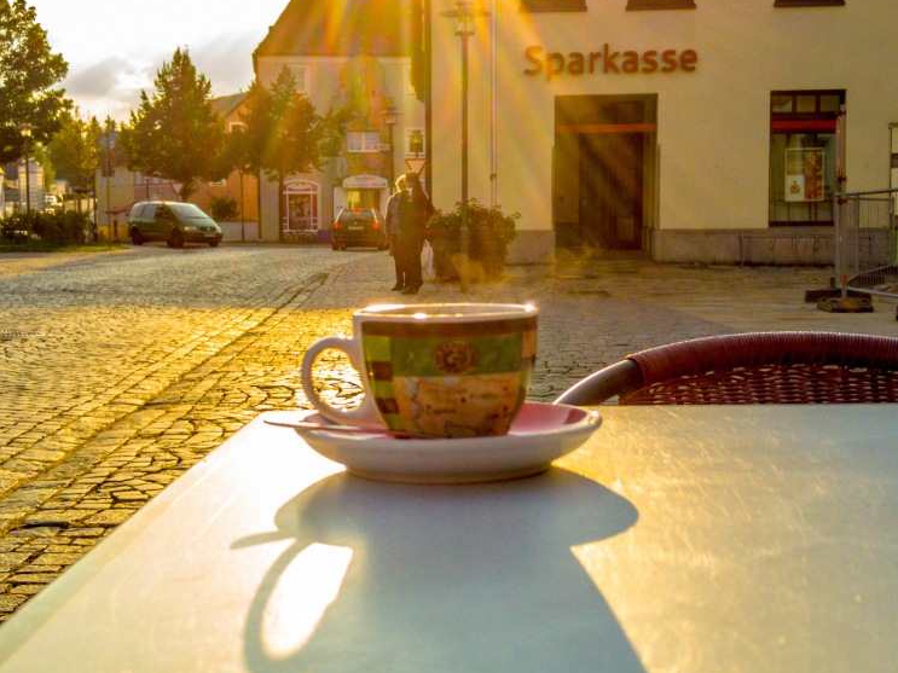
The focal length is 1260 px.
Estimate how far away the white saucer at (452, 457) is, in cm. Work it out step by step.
Opposite edges: (269, 425), (594, 411)
Physical size: about 29.6 cm
Apparent size = sqrt((594 - 269)^2 + (425 - 411)^2) = 325 px
Distance from the camera = focal length * physical size / apparent size = 1260 * 29.6 / 325 = 114.8 cm
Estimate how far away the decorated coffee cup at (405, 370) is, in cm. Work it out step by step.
Opposite edges: (301, 367), (534, 367)
Physical size: about 22.2 cm
Apparent size = 534 - 301 = 233 px
Distance from the camera = focal length * physical size / apparent size = 1260 * 22.2 / 233 = 120.1 cm
